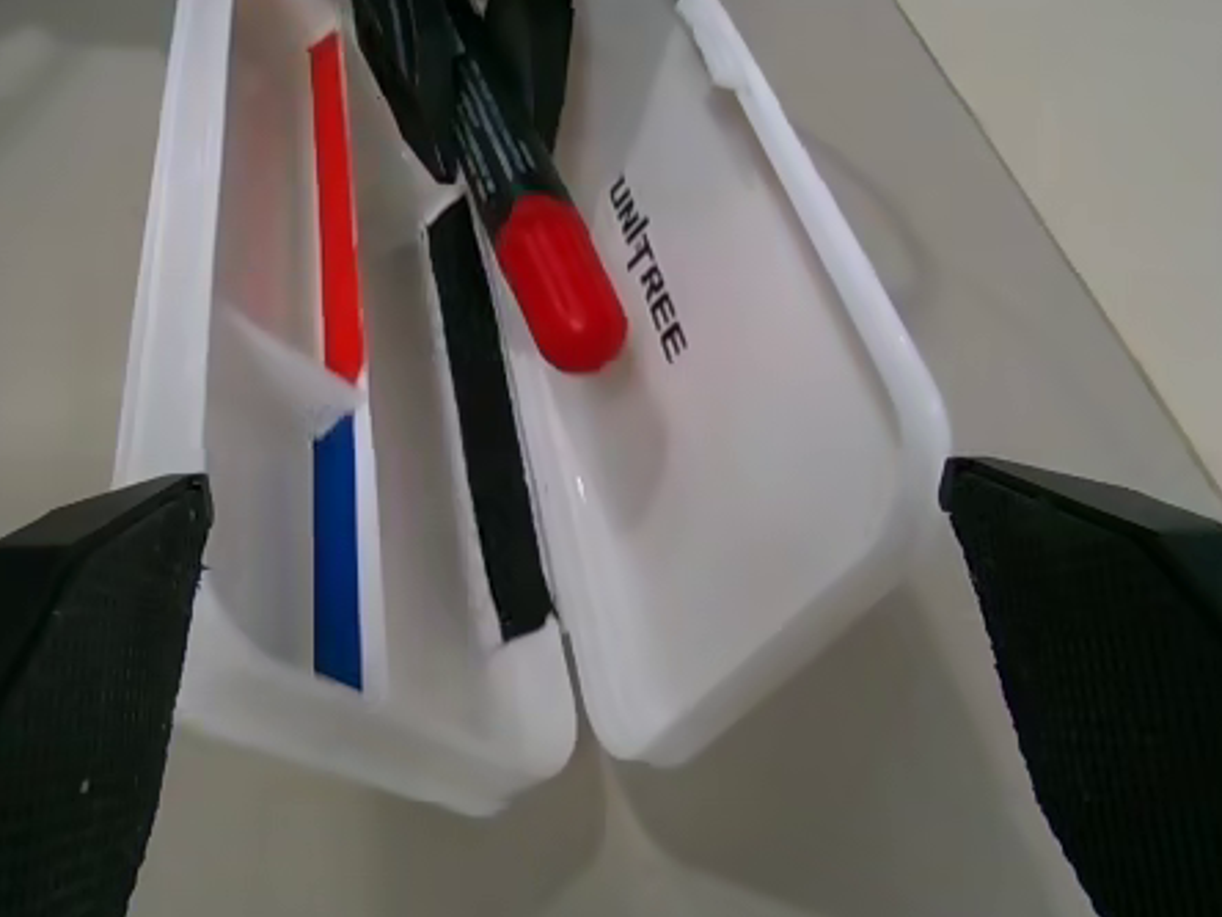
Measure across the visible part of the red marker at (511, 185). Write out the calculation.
Physical size ≈ 1.5 cm
Edge pixels: (473, 203), (551, 168)
Apparent size = sqrt((551 - 473)^2 + (203 - 168)^2) = 85 px
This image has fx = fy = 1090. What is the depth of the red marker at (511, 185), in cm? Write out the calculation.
Depth = focal length * physical size / apparent size = 1090 * 1.5 / 85 = 19.2 cm
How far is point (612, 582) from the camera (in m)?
0.196
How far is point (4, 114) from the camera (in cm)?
30.1
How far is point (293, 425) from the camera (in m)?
0.185
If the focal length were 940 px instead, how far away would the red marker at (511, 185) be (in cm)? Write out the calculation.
Depth = focal length * physical size / apparent size = 940 * 1.5 / 85 = 16.6 cm
